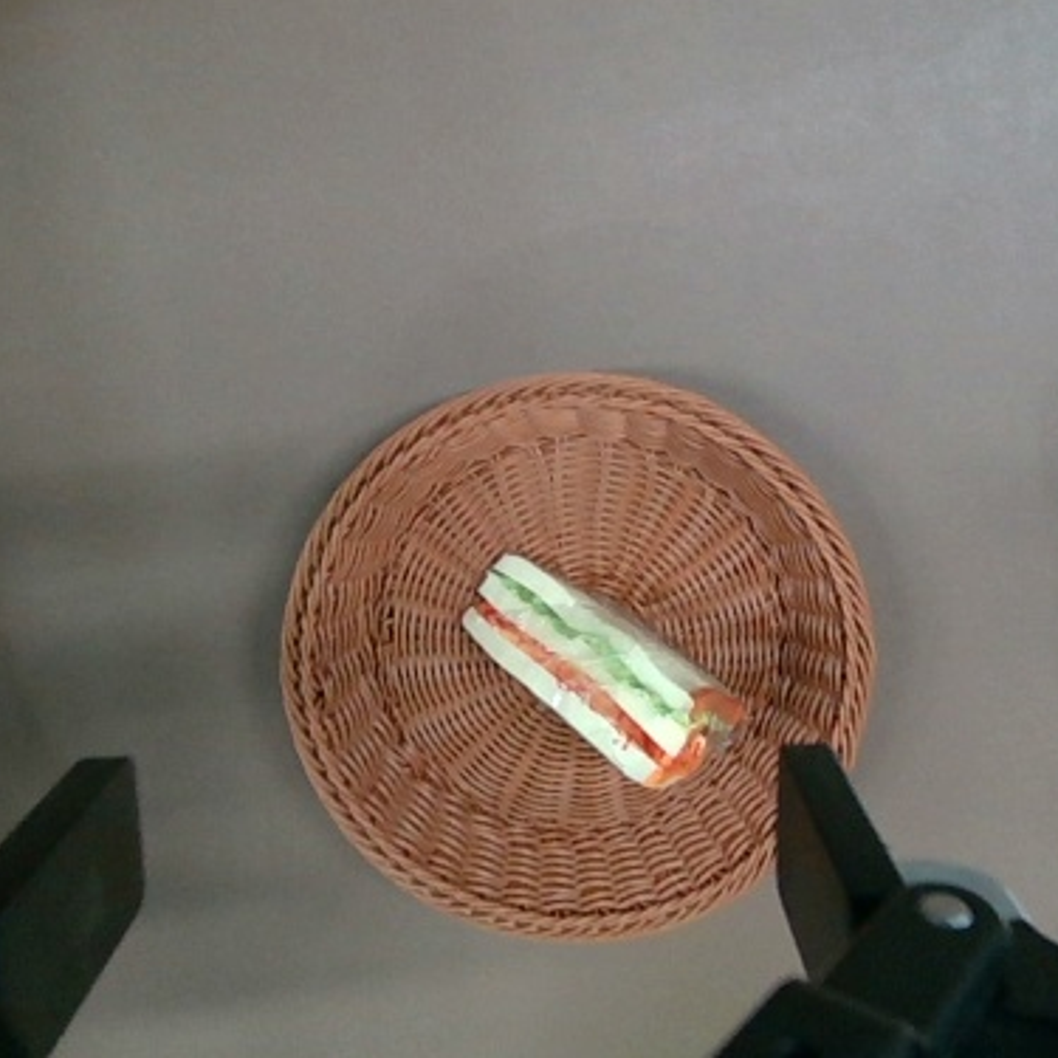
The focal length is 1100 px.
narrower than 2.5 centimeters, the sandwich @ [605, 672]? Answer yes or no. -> no
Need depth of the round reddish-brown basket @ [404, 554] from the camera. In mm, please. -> 577 millimeters or so.
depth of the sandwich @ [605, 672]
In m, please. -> I'd say 0.498 meters.
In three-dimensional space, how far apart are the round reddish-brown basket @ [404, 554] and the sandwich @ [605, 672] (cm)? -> About 13.8 centimeters apart.
